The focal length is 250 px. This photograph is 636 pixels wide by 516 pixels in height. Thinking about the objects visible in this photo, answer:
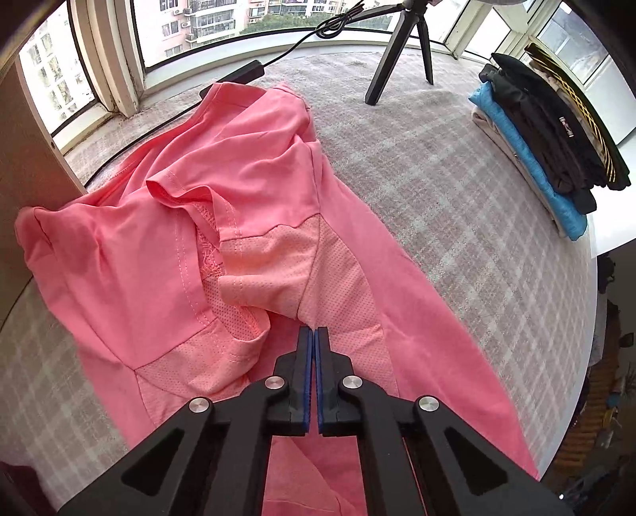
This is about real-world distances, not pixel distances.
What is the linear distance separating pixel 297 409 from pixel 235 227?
105 mm

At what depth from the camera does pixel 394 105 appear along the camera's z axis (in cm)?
23.5

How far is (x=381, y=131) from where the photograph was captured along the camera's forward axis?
211 millimetres

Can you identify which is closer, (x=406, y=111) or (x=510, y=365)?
(x=510, y=365)

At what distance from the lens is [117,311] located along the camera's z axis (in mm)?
121

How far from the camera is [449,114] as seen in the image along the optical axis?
262mm

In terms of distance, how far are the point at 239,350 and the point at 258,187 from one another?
0.324 ft

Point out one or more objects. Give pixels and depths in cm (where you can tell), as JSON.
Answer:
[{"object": "black tripod", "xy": [391, 58]}, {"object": "pink shirt", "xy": [247, 190], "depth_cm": 14.3}]

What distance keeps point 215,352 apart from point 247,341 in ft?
0.072

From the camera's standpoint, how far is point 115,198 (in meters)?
0.143

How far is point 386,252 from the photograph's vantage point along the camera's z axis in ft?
0.522

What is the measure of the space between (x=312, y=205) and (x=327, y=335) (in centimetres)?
7.6

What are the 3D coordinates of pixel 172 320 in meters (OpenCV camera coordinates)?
(-0.085, 0.032, 0.127)

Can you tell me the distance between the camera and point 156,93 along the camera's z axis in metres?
0.182

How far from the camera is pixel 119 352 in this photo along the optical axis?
114 mm

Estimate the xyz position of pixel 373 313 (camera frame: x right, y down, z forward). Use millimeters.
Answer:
(33, 26, 136)

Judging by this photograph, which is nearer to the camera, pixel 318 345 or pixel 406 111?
pixel 318 345
